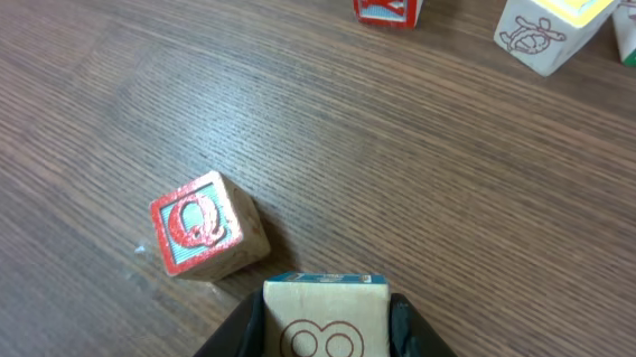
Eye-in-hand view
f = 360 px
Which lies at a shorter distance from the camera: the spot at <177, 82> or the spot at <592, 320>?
spot at <592, 320>
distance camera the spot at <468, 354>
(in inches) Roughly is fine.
5
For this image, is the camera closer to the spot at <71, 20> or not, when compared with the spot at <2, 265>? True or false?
False
